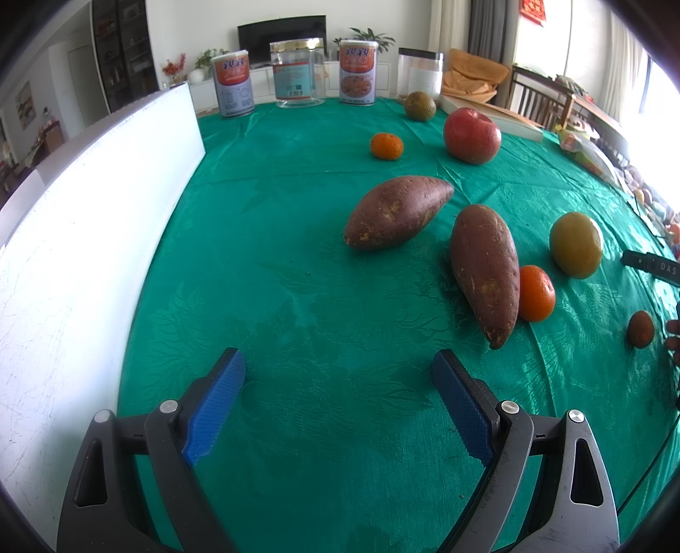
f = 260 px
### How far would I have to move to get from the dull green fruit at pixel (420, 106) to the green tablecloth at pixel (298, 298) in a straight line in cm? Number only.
33.8

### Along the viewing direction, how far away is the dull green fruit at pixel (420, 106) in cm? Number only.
30.4

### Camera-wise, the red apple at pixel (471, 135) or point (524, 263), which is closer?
point (524, 263)

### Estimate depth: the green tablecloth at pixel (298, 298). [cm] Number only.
13.9

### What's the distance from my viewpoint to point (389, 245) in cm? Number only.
14.8

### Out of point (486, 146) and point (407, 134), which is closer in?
point (486, 146)

